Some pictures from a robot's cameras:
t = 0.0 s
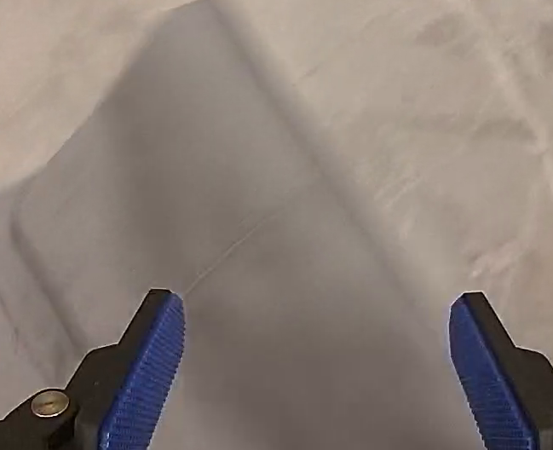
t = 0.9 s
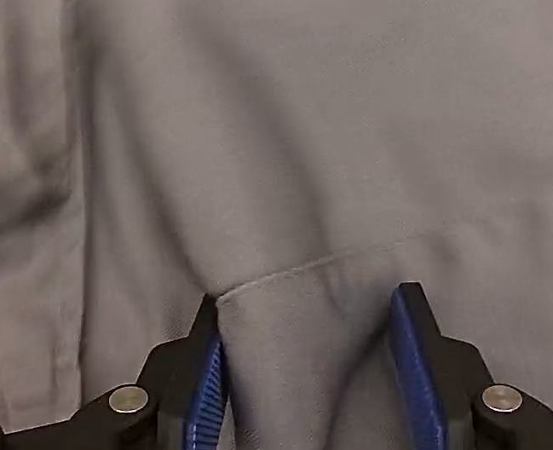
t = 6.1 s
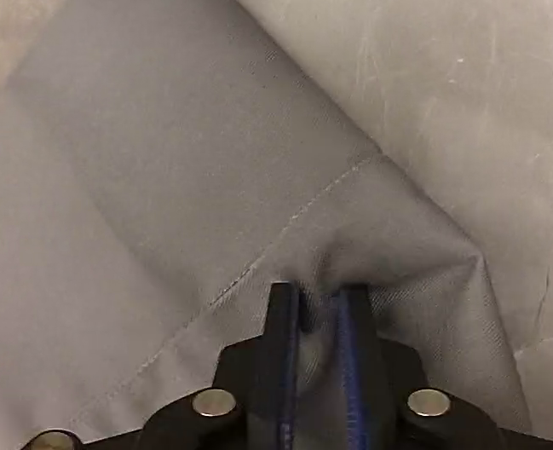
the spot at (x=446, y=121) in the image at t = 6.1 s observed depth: 0.12m
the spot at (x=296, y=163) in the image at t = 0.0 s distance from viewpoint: 0.26m
